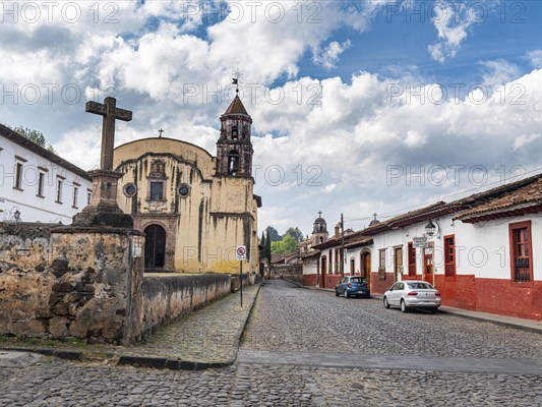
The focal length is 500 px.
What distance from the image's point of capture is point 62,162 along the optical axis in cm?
3124

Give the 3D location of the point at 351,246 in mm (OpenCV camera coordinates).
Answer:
(5788, 3113, 35717)

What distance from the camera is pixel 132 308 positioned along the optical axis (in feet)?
25.7

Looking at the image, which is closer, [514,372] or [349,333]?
[514,372]

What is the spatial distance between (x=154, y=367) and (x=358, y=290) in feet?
70.2

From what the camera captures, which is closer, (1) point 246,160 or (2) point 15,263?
(2) point 15,263

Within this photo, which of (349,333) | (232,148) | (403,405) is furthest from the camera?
(232,148)

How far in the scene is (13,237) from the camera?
309 inches

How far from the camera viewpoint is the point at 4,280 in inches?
304

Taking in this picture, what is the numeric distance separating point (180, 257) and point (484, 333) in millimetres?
28623

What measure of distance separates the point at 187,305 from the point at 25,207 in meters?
17.6

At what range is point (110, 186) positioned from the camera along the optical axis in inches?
341

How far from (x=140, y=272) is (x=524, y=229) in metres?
12.0

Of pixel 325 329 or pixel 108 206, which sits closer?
pixel 108 206

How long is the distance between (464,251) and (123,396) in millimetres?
15796

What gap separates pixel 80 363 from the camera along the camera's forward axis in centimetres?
677

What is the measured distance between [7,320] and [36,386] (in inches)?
99.0

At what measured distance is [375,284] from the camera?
3000cm

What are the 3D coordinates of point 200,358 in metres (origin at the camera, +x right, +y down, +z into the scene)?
(-1.00, 2.22, 7.15)

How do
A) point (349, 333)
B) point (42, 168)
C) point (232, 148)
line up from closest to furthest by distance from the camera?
point (349, 333)
point (42, 168)
point (232, 148)

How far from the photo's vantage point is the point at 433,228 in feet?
67.6

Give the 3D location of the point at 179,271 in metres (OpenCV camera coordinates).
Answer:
(-6.85, 5.07, 37.45)

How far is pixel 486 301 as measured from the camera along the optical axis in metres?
16.8
